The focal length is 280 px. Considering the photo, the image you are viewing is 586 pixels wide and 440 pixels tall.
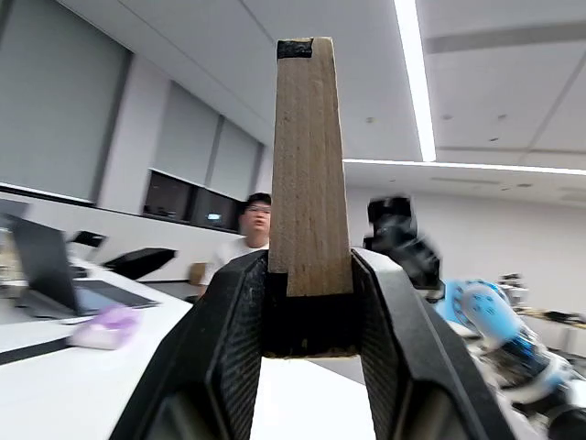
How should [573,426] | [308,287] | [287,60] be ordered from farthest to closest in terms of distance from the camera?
[573,426]
[287,60]
[308,287]

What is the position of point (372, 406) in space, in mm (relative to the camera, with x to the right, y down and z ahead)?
(17, 42, 70)

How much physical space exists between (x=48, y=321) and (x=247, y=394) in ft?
2.86

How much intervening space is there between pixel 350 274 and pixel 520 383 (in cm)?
29.8

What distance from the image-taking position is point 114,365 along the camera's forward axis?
55.5cm

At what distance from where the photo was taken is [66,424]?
0.38m

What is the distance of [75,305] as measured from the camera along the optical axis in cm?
73.4

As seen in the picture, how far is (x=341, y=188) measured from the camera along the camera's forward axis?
0.10 metres

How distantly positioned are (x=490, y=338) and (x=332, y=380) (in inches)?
19.21

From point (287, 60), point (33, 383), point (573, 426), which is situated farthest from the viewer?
point (33, 383)

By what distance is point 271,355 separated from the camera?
8.1 cm

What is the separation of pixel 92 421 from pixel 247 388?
1.627 feet

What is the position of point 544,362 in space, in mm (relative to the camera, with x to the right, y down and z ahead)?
(231, 118, 264)

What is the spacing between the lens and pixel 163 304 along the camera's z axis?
37.85 inches

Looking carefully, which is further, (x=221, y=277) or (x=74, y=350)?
(x=74, y=350)

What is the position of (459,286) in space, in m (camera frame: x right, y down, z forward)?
(0.153, 0.047, 0.272)

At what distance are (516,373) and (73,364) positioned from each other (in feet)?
2.30

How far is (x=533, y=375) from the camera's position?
0.26m

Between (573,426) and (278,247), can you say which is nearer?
(278,247)

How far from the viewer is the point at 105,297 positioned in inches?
34.94

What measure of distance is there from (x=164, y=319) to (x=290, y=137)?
0.89m

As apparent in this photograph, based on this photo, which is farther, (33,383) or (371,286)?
(33,383)

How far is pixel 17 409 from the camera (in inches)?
15.10
